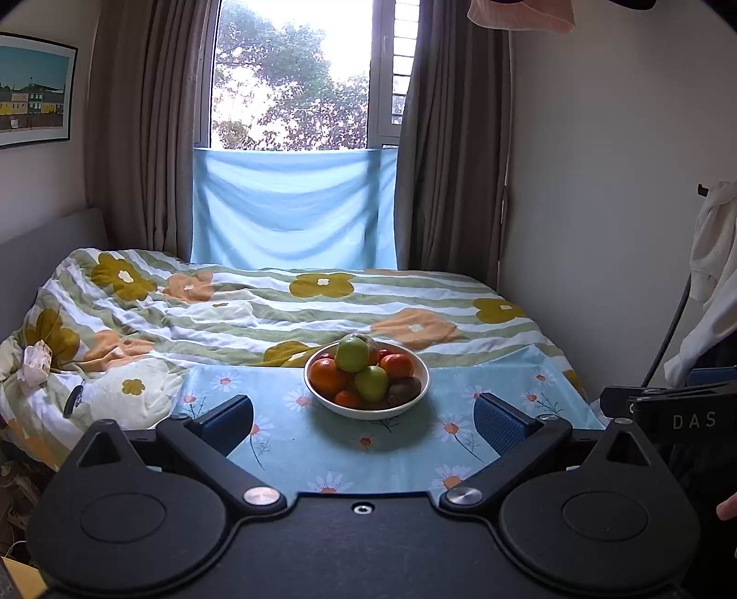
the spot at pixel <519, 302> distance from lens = 4.9 feet
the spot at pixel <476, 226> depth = 5.4 feet
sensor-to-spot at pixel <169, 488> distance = 0.2 feet
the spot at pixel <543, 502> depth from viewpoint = 0.2 feet
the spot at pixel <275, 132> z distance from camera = 5.1 feet
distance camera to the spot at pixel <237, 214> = 5.5 feet
